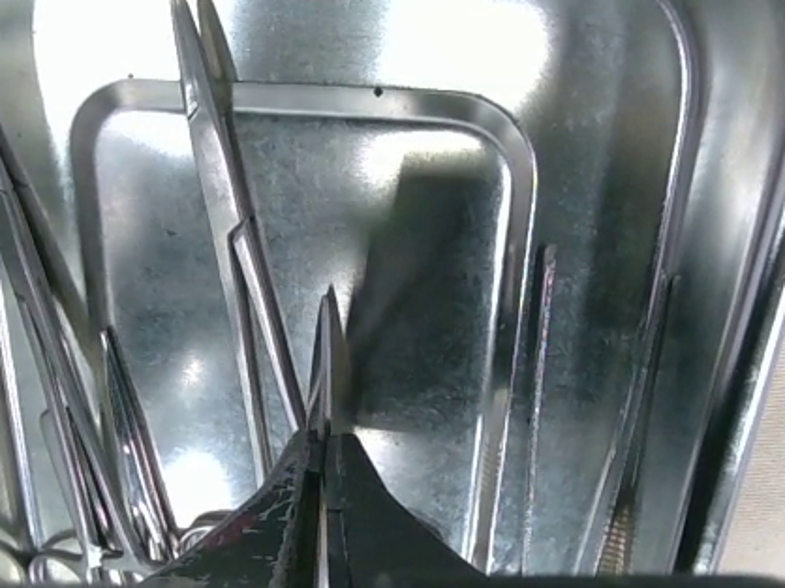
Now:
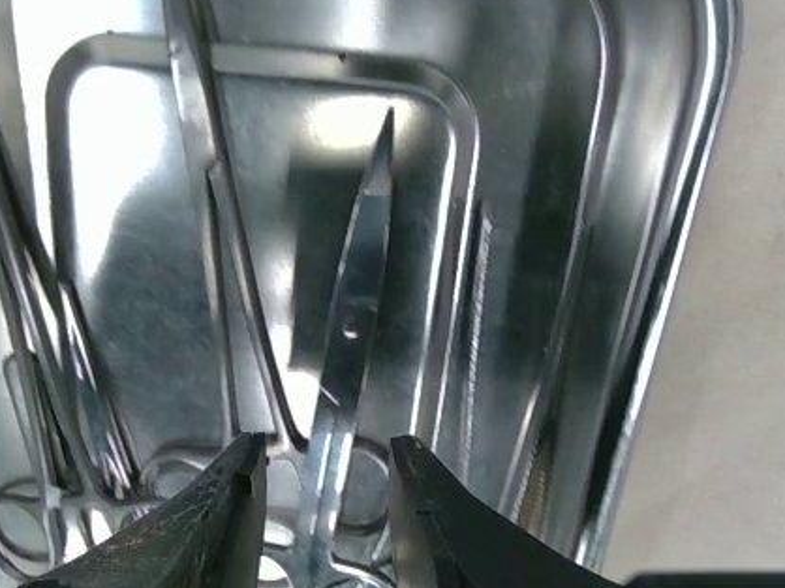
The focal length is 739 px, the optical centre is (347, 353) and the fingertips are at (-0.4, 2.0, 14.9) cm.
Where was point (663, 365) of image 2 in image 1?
[765, 433]
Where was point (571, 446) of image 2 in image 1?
[655, 516]
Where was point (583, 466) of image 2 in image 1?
[669, 538]
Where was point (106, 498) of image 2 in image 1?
[144, 561]
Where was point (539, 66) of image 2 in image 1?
[607, 91]
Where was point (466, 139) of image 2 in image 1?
[523, 178]
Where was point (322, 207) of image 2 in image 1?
[362, 257]
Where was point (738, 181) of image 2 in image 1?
out of view
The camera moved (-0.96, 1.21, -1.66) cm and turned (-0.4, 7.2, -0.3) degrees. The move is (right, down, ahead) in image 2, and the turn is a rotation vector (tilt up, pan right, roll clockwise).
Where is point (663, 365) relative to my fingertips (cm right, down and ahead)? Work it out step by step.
Same point in image 1: (765, 433)
Lens distortion: small
Without the rotation = (765, 433) rotated by (0.4, -7.2, 0.3) degrees = (649, 425)
Parallax in y = 425 - 365 = 60 px
Pixels from centre = 425 - 353 = 72 px
Depth = (focal length * move down - pixels from centre * move ahead) / parallax = (739 * 1.21 - 72 * (-1.66)) / 60 = (894.19 - (-119.52)) / 60 = 1013.71 / 60 = 16.9 cm
Right of the camera = (x - centre x) * depth / focal length = (663 - 347) * 16.9 / 739 = 7.2 cm
Down from the camera = (y - centre y) * depth / focal length = (365 - 353) * 16.9 / 739 = 0.3 cm
Offset = (right, down, depth) - fingertips = (7.2, 0.3, 16.9) - (-0.4, 2.0, 14.9) = (7.6, -1.7, 2.0) cm
Between the fingers? no
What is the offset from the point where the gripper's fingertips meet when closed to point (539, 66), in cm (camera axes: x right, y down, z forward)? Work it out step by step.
Same point in image 1: (607, 91)
Lens distortion: small
Without the rotation = (607, 91) rotated by (0.4, -7.2, 0.3) degrees = (508, 96)
Parallax in x = 508 - 539 = -31 px
Pixels from centre = 508 - 347 = 161 px
Depth = (focal length * move right - pixels from centre * move ahead) / parallax = (739 * (-0.96) - 161 * (-1.66)) / (-31) = (-709.44 - (-267.26)) / (-31) = -442.18 / (-31) = 14.3 cm
Right of the camera = (x - centre x) * depth / focal length = (539 - 347) * 14.3 / 739 = 3.7 cm
Down from the camera = (y - centre y) * depth / focal length = (66 - 353) * 14.3 / 739 = -5.6 cm
Offset = (right, down, depth) - fingertips = (3.7, -5.6, 14.3) - (-0.4, 2.0, 14.9) = (4.1, -7.6, -0.6) cm
Between the fingers? no
